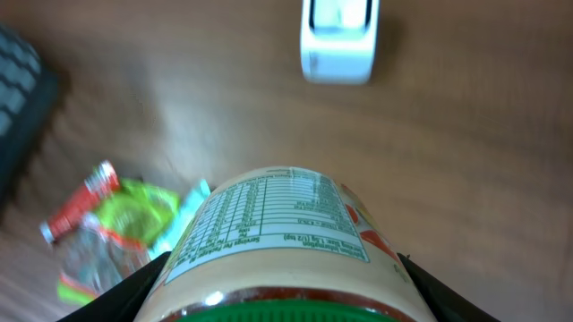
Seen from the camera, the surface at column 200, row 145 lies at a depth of 40.6cm.
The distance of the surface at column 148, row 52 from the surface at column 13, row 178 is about 27.9cm.
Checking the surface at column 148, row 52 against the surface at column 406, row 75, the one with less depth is the surface at column 406, row 75.
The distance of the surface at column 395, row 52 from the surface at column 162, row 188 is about 37.3cm.
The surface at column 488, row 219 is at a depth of 33.0cm.
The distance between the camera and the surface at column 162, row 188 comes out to 39.7cm.
